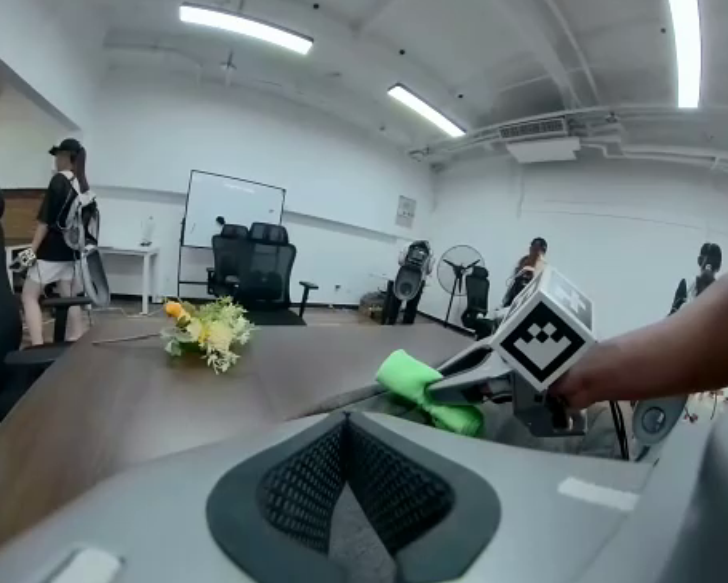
Work out how far the cloth at (404, 373) is from the camera's viewpoint. In feet, please. Digits only. 1.0
Work out how far the point at (340, 156) is from the camera's viewpoint. In feet, please. Digits only. 11.1
Work out how far the point at (228, 111) is from the camera's viewpoint. In feet, please. Digits only. 7.8
Work out how far the point at (448, 207) is from the camera's viewpoint. In feet, please. Digits only. 14.3
Work out how far the point at (156, 136) is from the camera's viewpoint. In feet, please. Digits only. 6.6
Work out how far the point at (468, 205) is from the camera's viewpoint. In feet, please. Digits only. 13.3
Nearer to camera: the point at (324, 385), or the point at (306, 160)? point at (324, 385)
How far apart are the point at (306, 160) and the cloth at (404, 373) in real space, point to point in feet? Digits only. 11.6
